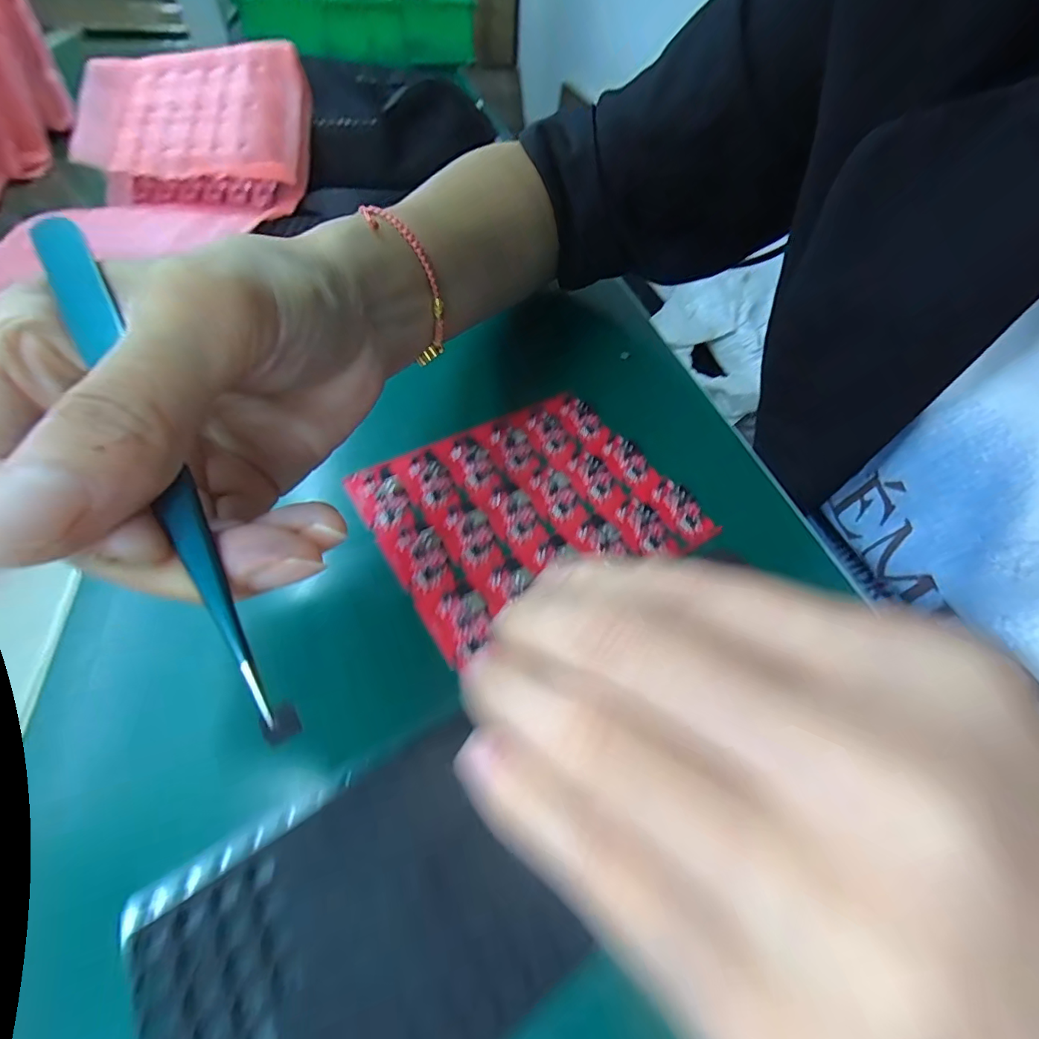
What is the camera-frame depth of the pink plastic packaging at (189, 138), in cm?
40.3
